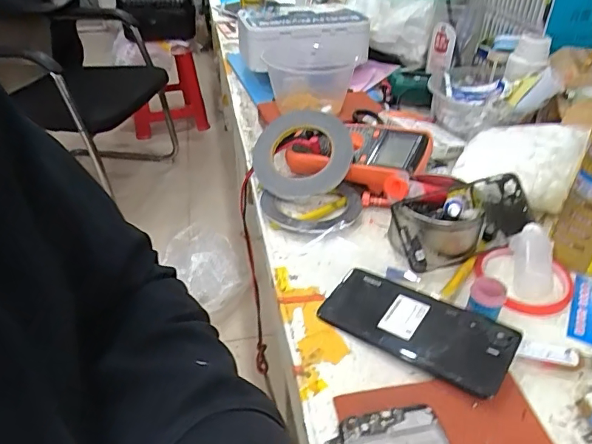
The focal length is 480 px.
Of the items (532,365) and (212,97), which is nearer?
(532,365)

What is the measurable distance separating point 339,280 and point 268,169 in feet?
0.65

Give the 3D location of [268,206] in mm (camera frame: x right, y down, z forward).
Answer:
(-33, -18, 571)

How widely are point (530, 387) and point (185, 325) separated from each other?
11.03 inches

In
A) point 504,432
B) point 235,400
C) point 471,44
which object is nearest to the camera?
point 235,400

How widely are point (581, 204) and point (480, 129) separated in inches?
8.94

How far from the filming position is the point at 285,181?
23.57 inches

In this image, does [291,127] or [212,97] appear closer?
[291,127]

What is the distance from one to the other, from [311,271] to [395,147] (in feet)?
0.71

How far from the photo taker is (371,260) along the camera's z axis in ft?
1.64

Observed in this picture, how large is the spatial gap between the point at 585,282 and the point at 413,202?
18.7 cm

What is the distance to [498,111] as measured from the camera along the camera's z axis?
665 millimetres

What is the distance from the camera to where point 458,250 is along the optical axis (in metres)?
0.49

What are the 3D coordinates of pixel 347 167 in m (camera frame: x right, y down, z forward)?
(0.063, -0.067, 0.585)

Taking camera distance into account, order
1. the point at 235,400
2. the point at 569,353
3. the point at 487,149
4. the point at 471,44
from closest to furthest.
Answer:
the point at 235,400 → the point at 569,353 → the point at 487,149 → the point at 471,44

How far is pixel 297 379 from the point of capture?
1.296ft

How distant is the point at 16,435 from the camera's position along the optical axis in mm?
208

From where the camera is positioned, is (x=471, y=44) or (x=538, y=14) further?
(x=471, y=44)

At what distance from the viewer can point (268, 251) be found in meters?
0.53

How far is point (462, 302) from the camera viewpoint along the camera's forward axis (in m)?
0.43

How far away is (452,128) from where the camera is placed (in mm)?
707

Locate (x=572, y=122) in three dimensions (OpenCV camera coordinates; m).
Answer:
(0.353, -0.127, 0.607)

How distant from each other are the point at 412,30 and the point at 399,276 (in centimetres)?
60.2
